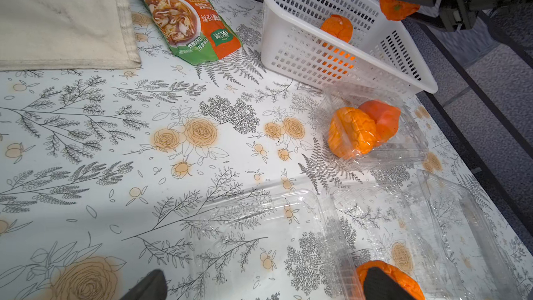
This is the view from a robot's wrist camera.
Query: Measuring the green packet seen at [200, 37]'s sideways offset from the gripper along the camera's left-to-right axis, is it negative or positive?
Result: negative
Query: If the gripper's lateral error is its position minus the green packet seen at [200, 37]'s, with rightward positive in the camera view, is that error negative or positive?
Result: positive
